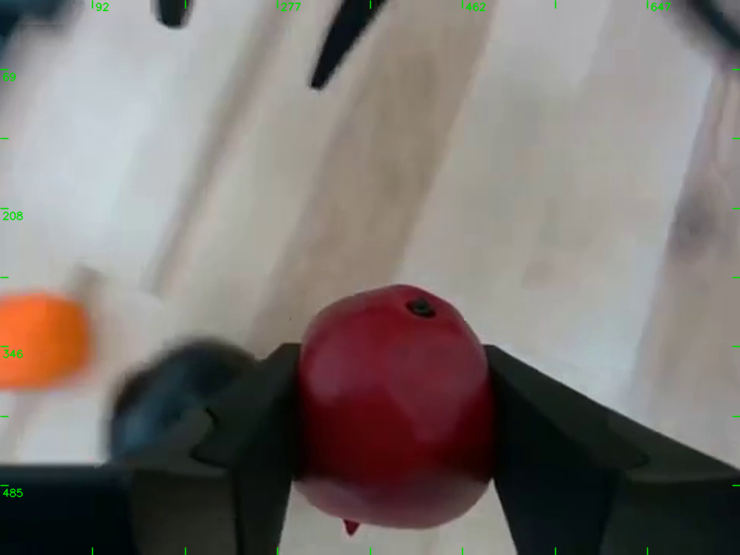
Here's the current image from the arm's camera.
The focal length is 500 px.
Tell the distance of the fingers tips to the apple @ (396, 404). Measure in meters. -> 0.029
